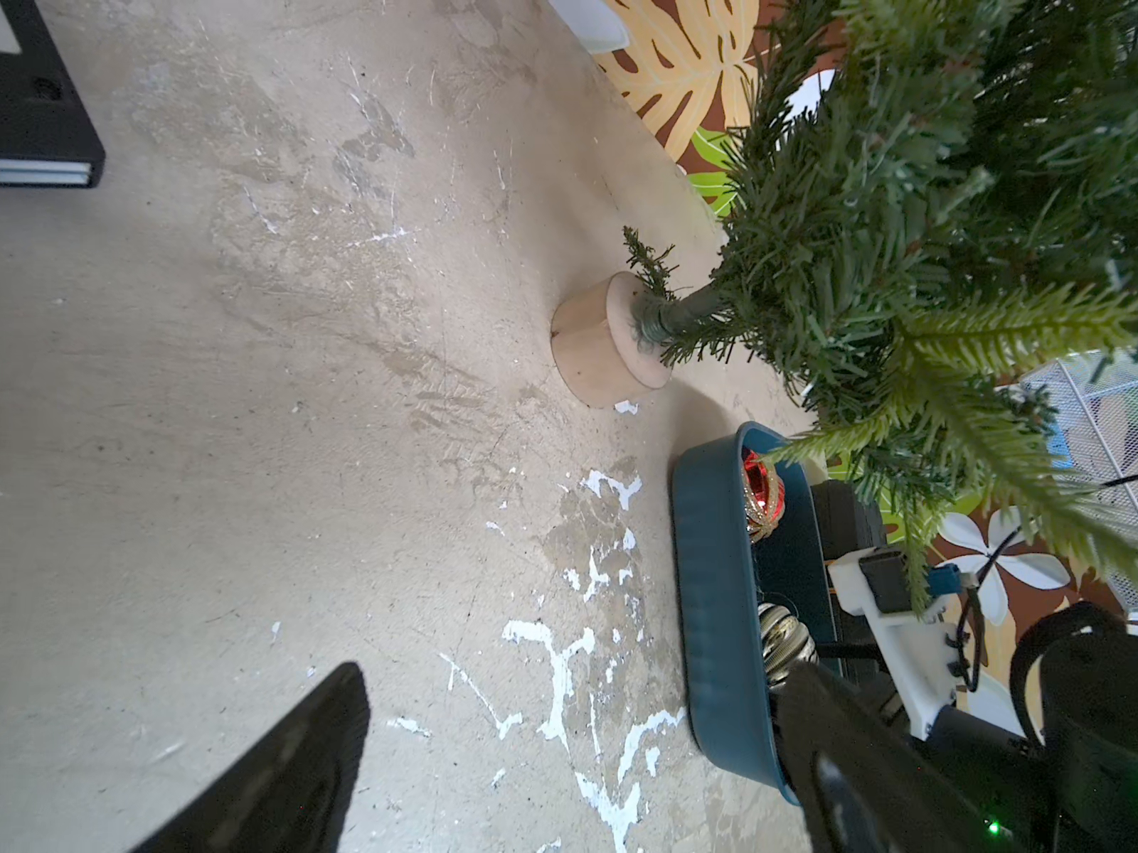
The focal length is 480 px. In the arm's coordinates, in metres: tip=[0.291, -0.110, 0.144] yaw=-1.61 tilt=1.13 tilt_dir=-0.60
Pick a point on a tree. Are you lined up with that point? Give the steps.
Tree: pixel (1004, 208)
Where the gripper would land if it went straight down: (310, 668)
Gap right in the picture ~ 0.090 m
Gap up in the picture ~ 0.123 m
Picture right, in the arm's axes = (cos(yaw), sin(yaw)) = (cos(-1.61), sin(-1.61)) = (-0.039, -0.999)
Picture up, in the arm's axes = (-sin(yaw), cos(yaw)) = (0.999, -0.039)
Move = gap right * picture right + gap up * picture up = 0.090 * (-0.039, -0.999) + 0.123 * (0.999, -0.039) = (0.119, -0.095) m
Target = tip + move = (0.291, -0.110) + (0.119, -0.095) = (0.410, -0.205) m
Length of the move = sqrt(0.119**2 + (-0.095)**2) = 0.152 m
Lined up (within 0.02 m)? 0.152 >= 0.02, so no
